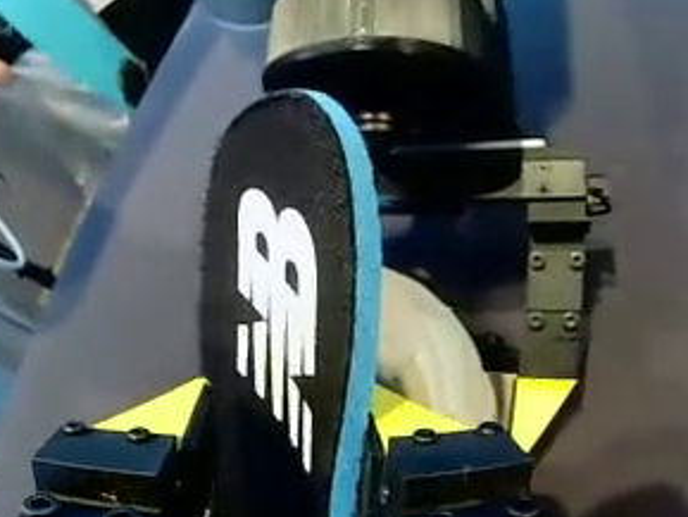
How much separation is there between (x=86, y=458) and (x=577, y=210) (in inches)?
5.95

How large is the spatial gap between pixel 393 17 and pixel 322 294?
0.072m

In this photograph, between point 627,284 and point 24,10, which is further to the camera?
point 24,10

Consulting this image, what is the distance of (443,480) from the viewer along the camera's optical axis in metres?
0.076

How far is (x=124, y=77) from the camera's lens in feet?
7.678

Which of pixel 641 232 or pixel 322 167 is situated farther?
pixel 641 232

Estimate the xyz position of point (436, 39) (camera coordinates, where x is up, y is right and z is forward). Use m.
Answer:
(0.054, 0.024, 0.115)

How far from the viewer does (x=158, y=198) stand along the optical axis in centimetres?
40.3

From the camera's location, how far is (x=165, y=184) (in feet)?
1.343

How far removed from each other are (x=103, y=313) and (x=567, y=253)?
342 millimetres

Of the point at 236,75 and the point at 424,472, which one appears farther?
the point at 236,75

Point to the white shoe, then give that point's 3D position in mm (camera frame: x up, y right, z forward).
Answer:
(446,360), at (-29, 29, 139)

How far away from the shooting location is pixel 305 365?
0.092 metres

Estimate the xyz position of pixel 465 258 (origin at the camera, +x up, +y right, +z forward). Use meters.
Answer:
(-0.001, 0.059, 0.237)

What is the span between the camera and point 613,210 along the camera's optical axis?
20.7 centimetres

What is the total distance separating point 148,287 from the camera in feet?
1.157

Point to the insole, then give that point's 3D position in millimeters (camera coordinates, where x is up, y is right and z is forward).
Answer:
(286, 284), at (-5, -11, 98)

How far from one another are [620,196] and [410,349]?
14.3 centimetres

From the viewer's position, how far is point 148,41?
1.080m
